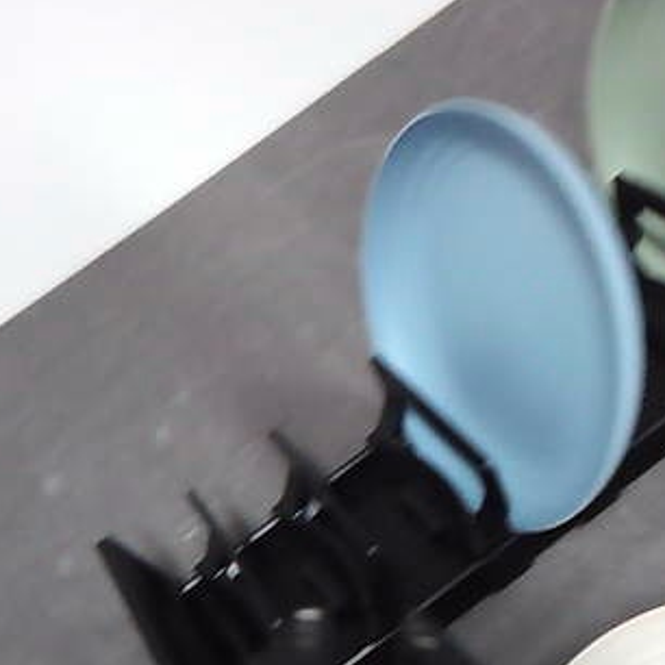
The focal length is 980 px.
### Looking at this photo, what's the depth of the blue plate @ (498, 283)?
roughly 47.6 cm

